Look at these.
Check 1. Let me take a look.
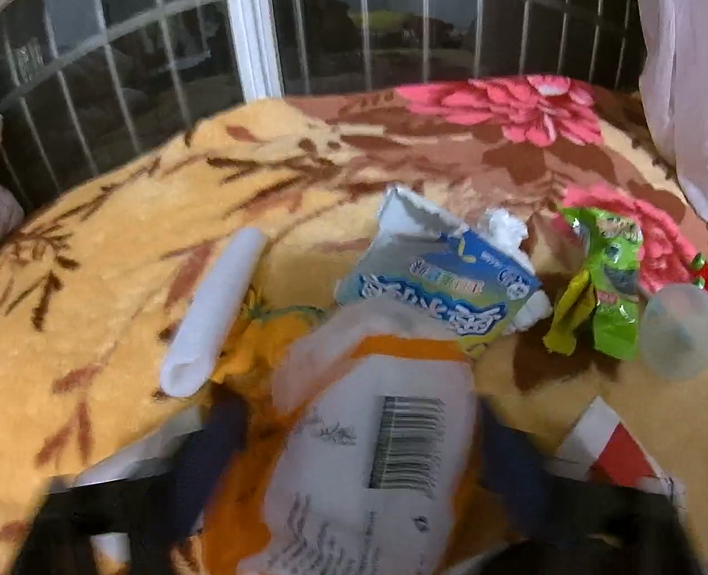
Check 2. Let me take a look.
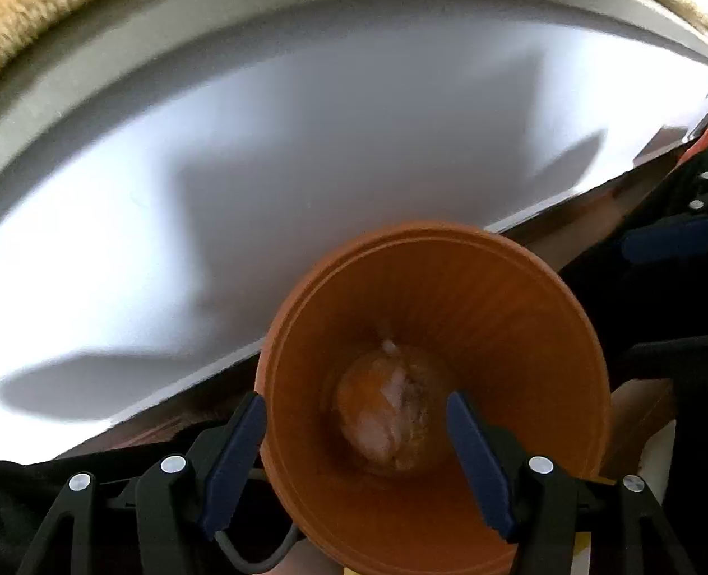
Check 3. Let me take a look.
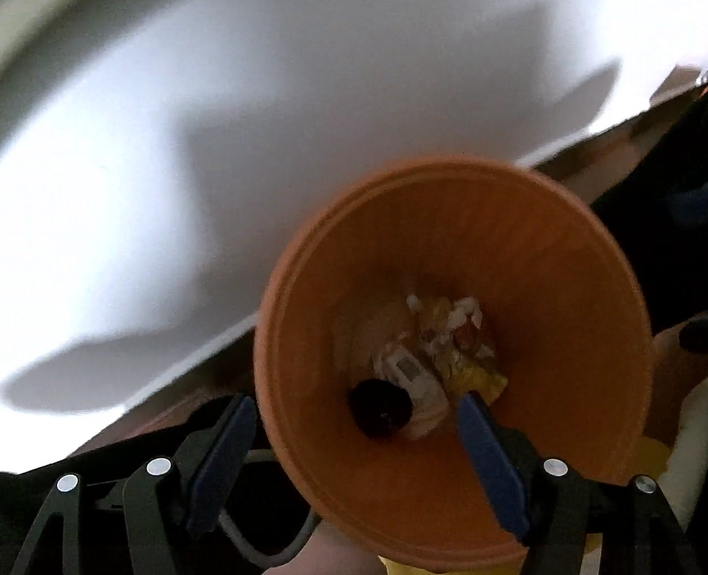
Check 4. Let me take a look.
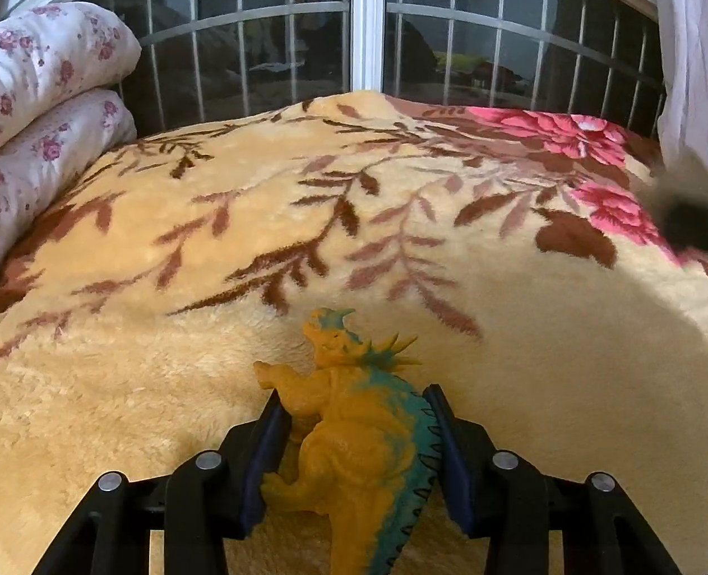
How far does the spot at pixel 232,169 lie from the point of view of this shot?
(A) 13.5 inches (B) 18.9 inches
A
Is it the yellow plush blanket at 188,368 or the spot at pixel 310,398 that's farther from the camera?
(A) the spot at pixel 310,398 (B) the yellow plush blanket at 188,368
B
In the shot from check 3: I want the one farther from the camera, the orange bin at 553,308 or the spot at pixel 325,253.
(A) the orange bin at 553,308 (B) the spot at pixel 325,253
A
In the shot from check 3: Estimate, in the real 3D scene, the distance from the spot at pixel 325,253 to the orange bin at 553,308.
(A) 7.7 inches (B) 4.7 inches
A
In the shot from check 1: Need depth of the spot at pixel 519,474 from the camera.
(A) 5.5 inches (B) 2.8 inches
B
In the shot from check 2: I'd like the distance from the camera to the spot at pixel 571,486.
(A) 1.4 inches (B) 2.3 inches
B
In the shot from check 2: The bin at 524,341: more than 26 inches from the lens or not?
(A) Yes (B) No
B
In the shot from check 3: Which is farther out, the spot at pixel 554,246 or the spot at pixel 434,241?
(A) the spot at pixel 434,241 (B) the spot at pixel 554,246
A
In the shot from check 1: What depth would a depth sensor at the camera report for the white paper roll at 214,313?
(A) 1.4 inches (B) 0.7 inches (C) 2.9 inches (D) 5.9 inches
D
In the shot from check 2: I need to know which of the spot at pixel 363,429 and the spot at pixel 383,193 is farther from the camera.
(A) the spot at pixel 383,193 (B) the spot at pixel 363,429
B
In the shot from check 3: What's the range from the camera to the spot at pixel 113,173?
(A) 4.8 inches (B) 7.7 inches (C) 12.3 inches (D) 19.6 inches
A
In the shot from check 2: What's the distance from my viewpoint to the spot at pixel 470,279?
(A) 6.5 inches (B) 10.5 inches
B
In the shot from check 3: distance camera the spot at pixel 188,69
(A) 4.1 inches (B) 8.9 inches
A
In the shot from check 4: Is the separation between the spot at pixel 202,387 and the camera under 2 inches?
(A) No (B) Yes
A
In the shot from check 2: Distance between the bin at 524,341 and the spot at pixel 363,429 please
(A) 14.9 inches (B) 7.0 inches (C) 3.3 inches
B
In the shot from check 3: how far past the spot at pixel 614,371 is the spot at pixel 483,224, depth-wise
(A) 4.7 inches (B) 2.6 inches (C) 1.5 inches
B
